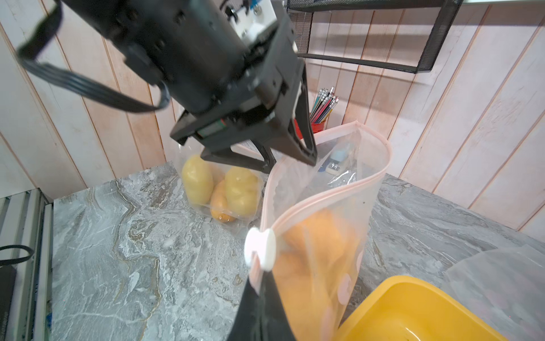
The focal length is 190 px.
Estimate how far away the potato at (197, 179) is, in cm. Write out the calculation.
True size ≈ 5.7 cm
Edge pixels: (183, 184), (212, 175)
Size in pixels = √((212 - 183)² + (184 - 175)²) = 30 px
Depth = focal length · true size / size in pixels = 190 · 5.7 / 30 = 36.1 cm
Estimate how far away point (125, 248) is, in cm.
32.8
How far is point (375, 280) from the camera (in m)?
0.30
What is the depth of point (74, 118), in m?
0.43
